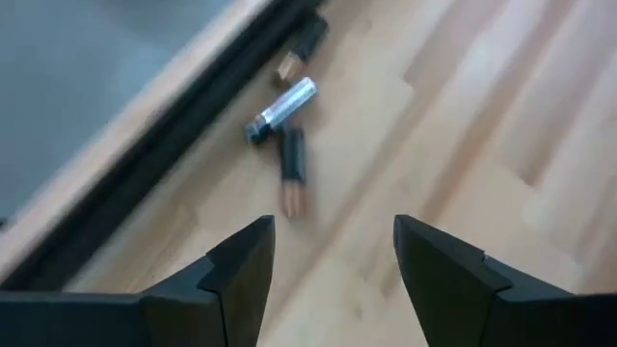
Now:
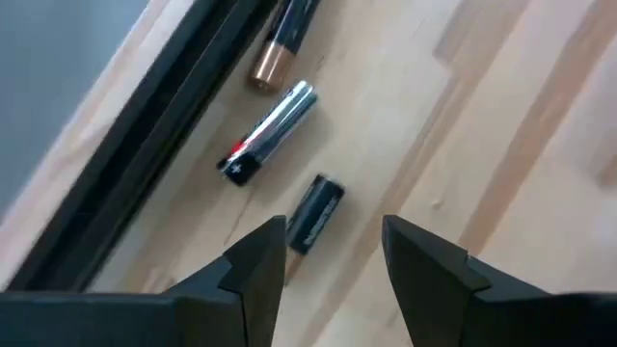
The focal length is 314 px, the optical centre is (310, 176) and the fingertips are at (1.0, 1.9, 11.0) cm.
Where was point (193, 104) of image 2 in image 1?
[233, 83]
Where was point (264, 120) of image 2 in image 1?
[280, 100]
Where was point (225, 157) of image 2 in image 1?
[249, 120]
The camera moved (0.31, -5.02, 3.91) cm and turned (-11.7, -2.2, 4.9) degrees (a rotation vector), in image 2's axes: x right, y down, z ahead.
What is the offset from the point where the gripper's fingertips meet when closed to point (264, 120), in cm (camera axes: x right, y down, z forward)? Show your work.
In image 1: (280, 100)
Lens distortion: small
Without the rotation = (280, 100) rotated by (11.7, 2.2, -4.9) degrees = (281, 31)
Disparity in y = 31 − 120 = -89 px
Pixels from centre = 31 − 176 = -145 px
Depth = (focal length × move down − pixels from centre × move ahead) / disparity = (314 × (-5.02) − (-145) × 3.91) / (-89) = (-1576.28 − (-566.95)) / (-89) = -1009.33 / (-89) = 11.3 cm
Right of the camera = (x − centre x) × depth / focal length = (264 − 310) × 11.3 / 314 = -1.7 cm
Down from the camera = (y − centre y) × depth / focal length = (120 − 176) × 11.3 / 314 = -2.0 cm
From the fingertips = (right, down, depth) − fingertips = (-1.7, -2.0, 11.3) − (1.0, 1.9, 11.0) = (-2.7, -3.9, 0.3) cm
Between the fingers? no
